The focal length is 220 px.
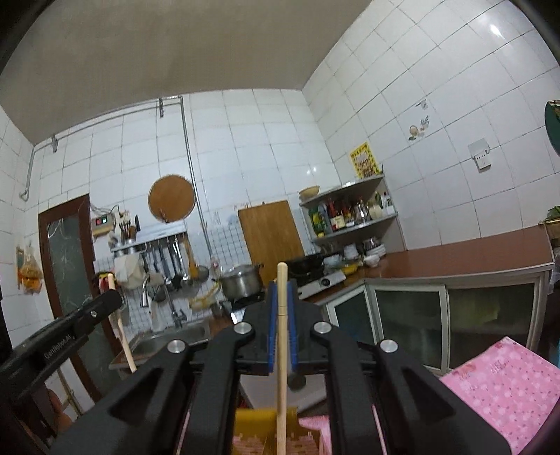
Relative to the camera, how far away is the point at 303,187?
189.1 centimetres

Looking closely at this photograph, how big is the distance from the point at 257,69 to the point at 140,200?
157.5 centimetres

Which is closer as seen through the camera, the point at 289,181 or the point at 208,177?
the point at 208,177

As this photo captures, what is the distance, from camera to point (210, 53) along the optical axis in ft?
4.109

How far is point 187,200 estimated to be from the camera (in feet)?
4.844

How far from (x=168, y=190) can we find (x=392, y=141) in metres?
1.730

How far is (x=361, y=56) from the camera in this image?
4.217 feet

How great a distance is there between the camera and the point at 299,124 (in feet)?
6.640

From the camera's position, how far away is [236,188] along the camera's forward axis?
5.447 feet

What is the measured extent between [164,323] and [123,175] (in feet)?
3.852

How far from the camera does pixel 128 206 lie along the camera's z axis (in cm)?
132.0

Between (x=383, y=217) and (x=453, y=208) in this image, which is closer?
(x=453, y=208)

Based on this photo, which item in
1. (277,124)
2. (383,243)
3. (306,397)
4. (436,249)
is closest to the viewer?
(306,397)

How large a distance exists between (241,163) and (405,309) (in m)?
1.592

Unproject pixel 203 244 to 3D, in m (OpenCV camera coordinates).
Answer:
(-0.555, 0.105, 1.480)

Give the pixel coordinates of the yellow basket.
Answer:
(266,431)

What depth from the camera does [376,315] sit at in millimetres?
1183

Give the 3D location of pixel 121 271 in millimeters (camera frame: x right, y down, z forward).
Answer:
(-1014, 264, 1086)
